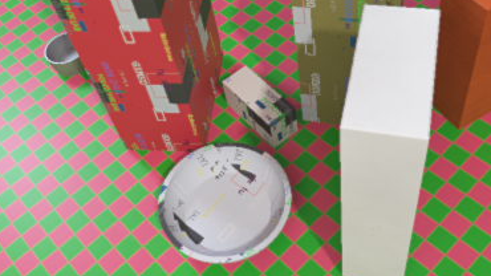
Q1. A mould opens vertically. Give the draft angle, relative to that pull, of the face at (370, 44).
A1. about 90°

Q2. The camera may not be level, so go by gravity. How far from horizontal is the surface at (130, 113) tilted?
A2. about 90°

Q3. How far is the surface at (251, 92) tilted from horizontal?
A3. about 0°

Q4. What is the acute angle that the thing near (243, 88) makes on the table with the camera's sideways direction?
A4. about 52°

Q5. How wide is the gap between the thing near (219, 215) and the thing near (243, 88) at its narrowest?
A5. about 0.015 m

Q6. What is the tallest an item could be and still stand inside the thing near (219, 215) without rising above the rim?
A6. about 0.016 m

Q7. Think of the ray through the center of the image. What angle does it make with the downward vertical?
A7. about 35°

